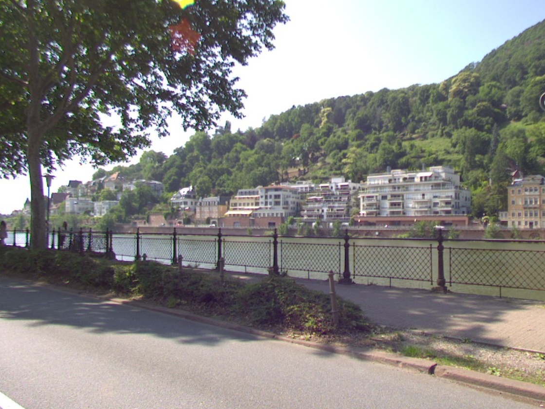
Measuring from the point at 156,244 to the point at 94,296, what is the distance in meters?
6.87

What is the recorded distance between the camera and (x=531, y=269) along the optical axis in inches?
333

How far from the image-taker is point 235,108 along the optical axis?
22277mm

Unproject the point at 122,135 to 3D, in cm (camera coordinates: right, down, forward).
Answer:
(-883, -399, 2990)

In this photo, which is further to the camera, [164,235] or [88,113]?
[88,113]

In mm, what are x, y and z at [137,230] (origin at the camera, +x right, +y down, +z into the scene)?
(-5082, 950, 18949)

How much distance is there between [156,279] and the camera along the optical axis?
33.2ft

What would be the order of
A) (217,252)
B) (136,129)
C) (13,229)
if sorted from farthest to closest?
1. (13,229)
2. (136,129)
3. (217,252)

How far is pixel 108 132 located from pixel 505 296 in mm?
26328

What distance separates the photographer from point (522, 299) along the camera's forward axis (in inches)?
344

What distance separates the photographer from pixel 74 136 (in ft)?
109

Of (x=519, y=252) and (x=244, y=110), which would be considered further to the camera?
(x=244, y=110)

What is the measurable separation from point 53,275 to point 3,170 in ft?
110

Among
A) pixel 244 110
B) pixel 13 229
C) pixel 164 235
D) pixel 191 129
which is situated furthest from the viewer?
pixel 13 229

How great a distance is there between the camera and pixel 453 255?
977 cm

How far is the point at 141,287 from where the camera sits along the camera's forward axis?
10.3 meters

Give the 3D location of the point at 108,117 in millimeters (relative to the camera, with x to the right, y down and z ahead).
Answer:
(-10988, -5708, 34028)

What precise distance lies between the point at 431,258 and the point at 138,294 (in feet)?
20.4

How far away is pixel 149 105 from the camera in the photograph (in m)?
24.5

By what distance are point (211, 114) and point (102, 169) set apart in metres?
13.8

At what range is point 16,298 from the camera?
1092 cm

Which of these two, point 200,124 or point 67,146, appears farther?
point 67,146

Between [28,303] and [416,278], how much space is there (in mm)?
7934
